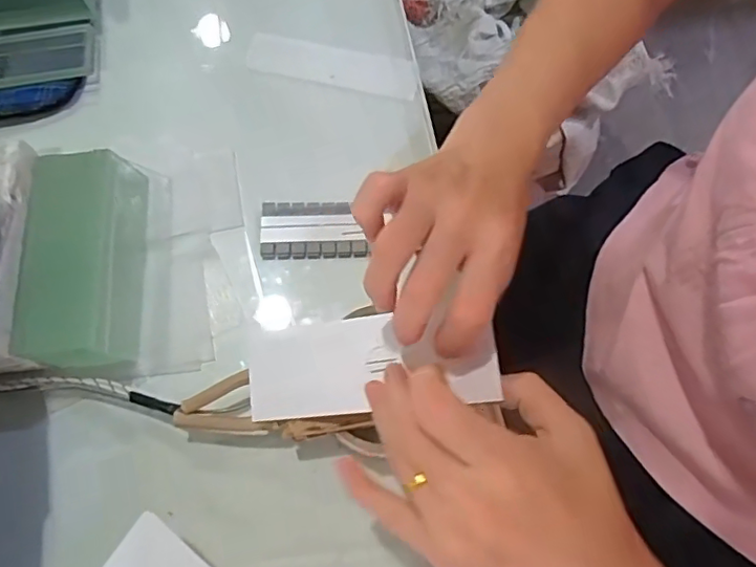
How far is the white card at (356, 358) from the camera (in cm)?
32.9
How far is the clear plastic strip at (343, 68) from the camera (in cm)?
47.8
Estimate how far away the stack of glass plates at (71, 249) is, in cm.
39.7
